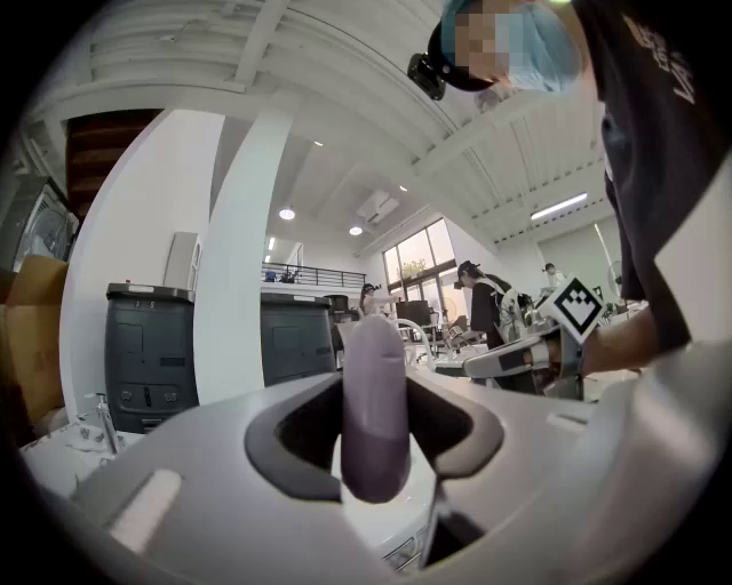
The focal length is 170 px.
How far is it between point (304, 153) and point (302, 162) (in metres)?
0.34

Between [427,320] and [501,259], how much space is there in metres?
3.12

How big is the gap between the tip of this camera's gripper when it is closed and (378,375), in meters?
0.04

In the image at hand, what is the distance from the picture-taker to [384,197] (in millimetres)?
5326

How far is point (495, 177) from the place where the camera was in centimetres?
192.6

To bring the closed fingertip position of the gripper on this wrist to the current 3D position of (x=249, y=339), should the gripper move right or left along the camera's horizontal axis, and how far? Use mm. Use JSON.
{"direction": "left", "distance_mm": 382}

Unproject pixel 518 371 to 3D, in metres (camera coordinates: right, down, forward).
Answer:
(0.167, 0.091, 0.146)

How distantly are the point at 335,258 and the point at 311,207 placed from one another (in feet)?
7.28

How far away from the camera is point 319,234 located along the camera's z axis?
669.3cm

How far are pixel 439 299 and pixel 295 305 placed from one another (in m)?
5.51

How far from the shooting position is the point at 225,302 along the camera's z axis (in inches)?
17.51

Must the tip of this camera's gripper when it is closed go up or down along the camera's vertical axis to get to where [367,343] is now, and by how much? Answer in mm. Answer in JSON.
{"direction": "up", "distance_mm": 28}

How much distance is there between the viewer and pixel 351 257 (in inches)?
296.12

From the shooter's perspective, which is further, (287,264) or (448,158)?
(287,264)

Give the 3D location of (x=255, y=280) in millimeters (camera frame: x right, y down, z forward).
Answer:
(-383, -35, 521)

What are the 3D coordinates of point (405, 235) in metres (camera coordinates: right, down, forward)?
(1.512, -2.284, 6.880)

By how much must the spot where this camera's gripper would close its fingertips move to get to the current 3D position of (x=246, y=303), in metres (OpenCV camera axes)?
(-0.402, -0.013, 0.376)

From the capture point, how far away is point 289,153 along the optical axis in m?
3.49

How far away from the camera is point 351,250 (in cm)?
756.9

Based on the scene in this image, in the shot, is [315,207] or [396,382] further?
[315,207]

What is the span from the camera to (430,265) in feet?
19.57

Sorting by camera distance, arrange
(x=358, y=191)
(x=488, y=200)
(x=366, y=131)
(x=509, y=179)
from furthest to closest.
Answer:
(x=358, y=191)
(x=488, y=200)
(x=509, y=179)
(x=366, y=131)

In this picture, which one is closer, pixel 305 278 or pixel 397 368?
pixel 397 368

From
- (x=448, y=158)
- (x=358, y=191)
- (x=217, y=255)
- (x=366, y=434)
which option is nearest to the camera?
(x=366, y=434)

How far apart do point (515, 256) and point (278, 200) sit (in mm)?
7481

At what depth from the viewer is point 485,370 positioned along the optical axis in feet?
0.58

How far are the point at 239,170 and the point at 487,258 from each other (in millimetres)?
5503
